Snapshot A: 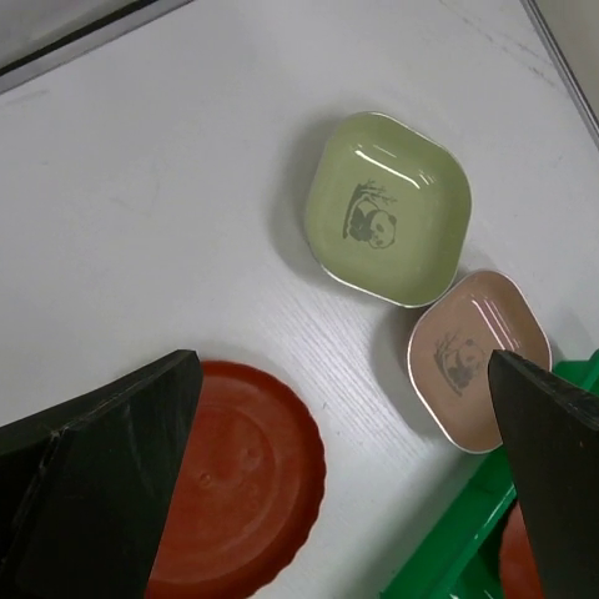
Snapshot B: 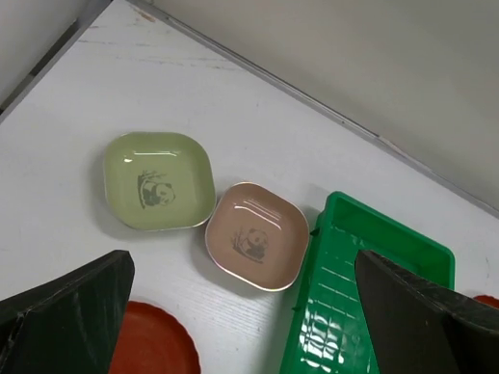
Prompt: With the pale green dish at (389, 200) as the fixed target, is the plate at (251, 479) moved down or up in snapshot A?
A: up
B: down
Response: A

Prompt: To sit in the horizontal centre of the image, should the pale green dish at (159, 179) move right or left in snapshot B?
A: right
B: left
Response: A

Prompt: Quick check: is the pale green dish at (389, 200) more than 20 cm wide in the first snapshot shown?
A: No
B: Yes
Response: A

